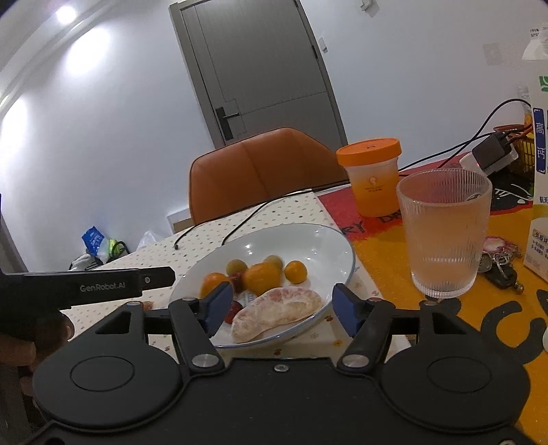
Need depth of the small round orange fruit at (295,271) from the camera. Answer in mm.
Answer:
271mm.
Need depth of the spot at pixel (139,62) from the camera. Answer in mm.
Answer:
1347mm.
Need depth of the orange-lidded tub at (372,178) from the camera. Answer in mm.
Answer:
352mm.
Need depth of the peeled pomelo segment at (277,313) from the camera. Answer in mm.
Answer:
223mm.
